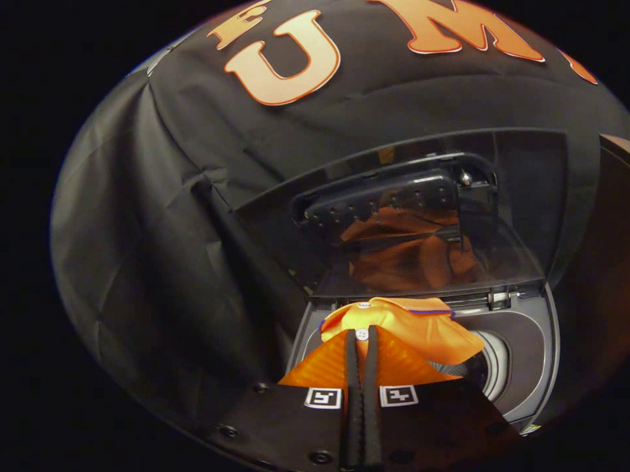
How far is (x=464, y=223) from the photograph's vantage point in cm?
15.0

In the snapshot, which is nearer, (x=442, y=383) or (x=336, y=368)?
(x=442, y=383)

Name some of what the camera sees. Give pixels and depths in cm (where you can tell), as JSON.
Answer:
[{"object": "dark perforated panel", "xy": [382, 199], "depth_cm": 16.1}, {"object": "orange garment", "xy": [418, 328]}, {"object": "washing machine", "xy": [526, 341], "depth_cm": 13.1}]

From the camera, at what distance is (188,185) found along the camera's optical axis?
22.25 inches

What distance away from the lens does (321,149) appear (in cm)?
50.7

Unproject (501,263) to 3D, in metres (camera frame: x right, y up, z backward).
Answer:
(0.191, -0.032, -0.159)

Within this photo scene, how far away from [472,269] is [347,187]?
0.543ft

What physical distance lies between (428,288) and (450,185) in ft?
0.536

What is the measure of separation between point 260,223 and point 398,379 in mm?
225

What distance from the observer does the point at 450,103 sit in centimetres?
28.9

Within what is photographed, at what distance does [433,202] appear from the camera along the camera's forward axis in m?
0.144

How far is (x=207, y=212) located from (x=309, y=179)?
548 mm

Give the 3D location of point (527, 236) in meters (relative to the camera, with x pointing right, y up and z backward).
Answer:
(0.191, 0.002, -0.125)

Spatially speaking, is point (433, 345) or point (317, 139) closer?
point (433, 345)

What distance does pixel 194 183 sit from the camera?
1.887 ft

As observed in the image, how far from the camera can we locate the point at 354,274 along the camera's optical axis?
0.266 m

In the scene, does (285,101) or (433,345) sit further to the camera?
(285,101)

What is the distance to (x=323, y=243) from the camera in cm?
23.7
